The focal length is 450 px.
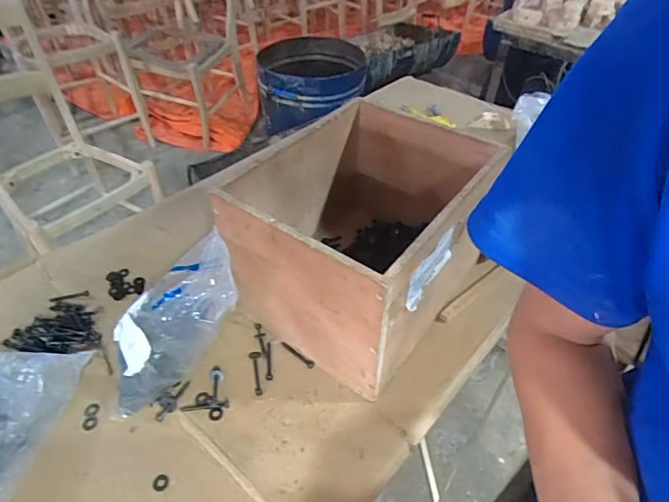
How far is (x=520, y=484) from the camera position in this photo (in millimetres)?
1316

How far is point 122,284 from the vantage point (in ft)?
2.516

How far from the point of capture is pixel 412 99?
3.866 feet

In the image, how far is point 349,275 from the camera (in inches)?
18.68

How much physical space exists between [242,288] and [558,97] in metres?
0.534

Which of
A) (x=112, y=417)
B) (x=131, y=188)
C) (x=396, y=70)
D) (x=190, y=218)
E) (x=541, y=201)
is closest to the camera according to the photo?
(x=541, y=201)

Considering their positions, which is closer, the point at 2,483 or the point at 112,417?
the point at 2,483

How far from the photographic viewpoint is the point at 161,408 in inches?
23.70

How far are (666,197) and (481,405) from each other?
1.419m

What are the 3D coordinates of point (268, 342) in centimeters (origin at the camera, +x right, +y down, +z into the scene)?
(-10.0, 13.8, 68.6)

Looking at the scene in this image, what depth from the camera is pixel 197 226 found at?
0.890m

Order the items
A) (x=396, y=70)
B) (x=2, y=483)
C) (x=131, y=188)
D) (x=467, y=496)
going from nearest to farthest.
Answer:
(x=2, y=483)
(x=467, y=496)
(x=131, y=188)
(x=396, y=70)

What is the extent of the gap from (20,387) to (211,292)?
27.3cm

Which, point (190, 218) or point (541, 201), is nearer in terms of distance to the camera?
point (541, 201)

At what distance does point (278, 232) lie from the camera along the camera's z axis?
514mm

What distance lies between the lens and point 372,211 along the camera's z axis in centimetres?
85.5

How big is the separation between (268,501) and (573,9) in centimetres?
177.8

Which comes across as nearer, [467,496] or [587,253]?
[587,253]

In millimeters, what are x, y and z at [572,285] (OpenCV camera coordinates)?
(138, 20, 262)

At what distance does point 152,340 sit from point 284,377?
188mm

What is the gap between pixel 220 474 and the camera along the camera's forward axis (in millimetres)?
542

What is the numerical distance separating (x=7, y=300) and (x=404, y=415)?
2.157ft

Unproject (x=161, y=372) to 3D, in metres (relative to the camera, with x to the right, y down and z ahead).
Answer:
(-0.222, 0.155, 0.580)
